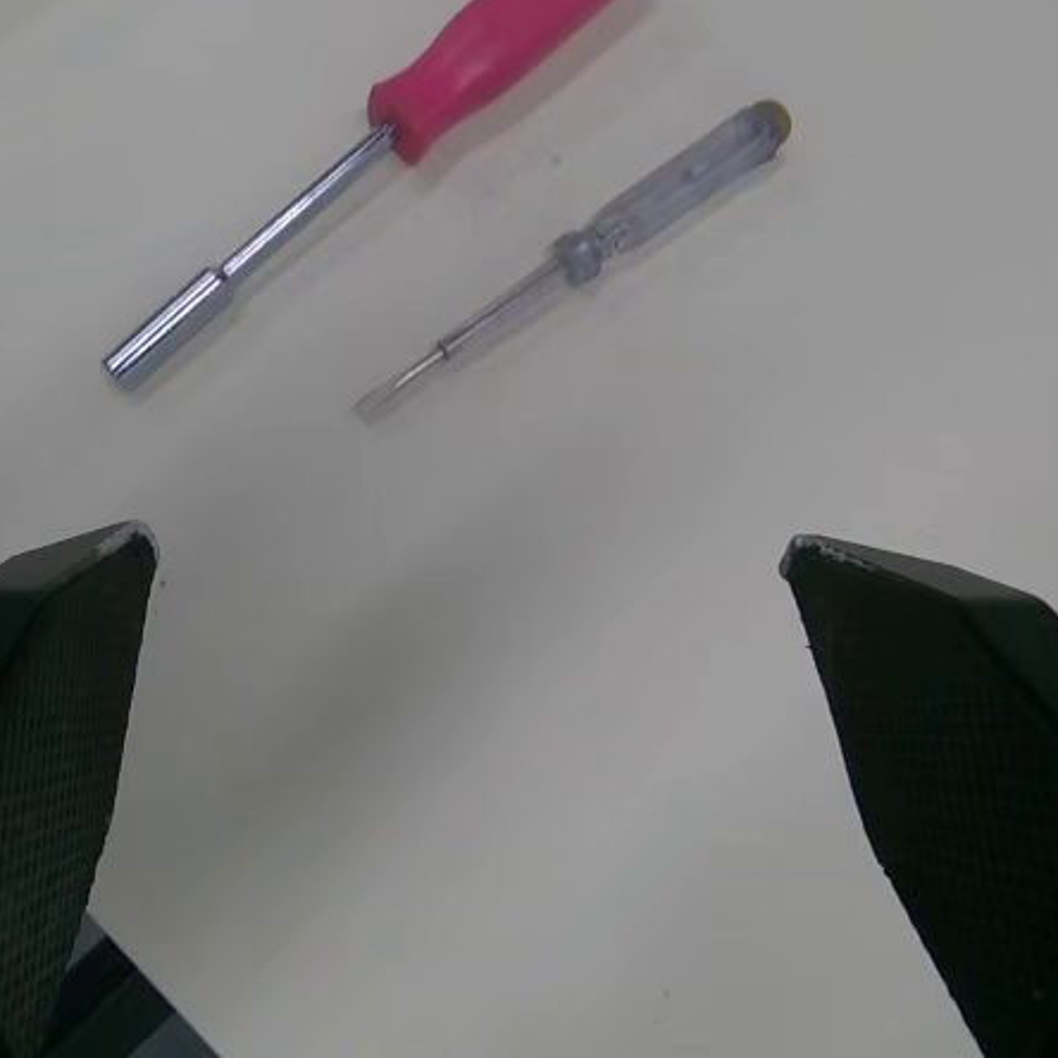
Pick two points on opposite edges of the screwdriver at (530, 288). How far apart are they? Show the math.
True size ≈ 13.3 cm
Opposite edges: (355, 409), (787, 113)
Size in pixels = sqrt((787 - 355)^2 + (409 - 113)^2) = 524 px
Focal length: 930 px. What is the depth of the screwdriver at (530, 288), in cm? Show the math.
Depth = focal length * true size / size in pixels = 930 * 13.3 / 524 = 23.6 cm
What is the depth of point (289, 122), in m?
0.229
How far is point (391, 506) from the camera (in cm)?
21.9
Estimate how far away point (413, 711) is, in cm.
21.3
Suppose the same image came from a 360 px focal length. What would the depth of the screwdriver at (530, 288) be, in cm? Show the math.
Depth = focal length * true size / size in pixels = 360 * 13.3 / 524 = 9.1 cm
